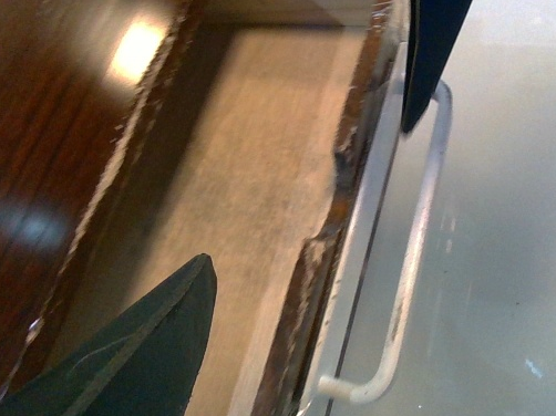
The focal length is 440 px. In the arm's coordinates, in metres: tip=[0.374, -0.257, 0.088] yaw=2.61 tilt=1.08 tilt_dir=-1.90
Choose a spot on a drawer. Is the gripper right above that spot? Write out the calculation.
Drawer: at (247, 184)
Going straight down, the gripper lands at: (480, 376)
Offset right in the picture ≈ -0.109 m
Offset up in the picture ≈ 0.093 m
Picture right, in the arm's axes = (cos(yaw), sin(yaw)) = (cos(2.61), sin(2.61)) = (-0.862, 0.507)
Picture up, in the arm's axes = (-sin(yaw), cos(yaw)) = (-0.507, -0.862)
Move = offset right × picture right + offset up × picture up = -0.109 × (-0.862, 0.507) + 0.093 × (-0.507, -0.862) = (0.047, -0.135) m
New position = tip + move = (0.374, -0.257) + (0.047, -0.135) = (0.421, -0.392) m
Length of the move = √(0.047² + (-0.135)²) = 0.143 m
Lined up (within 0.02 m)? 0.143 ≥ 0.02, so no
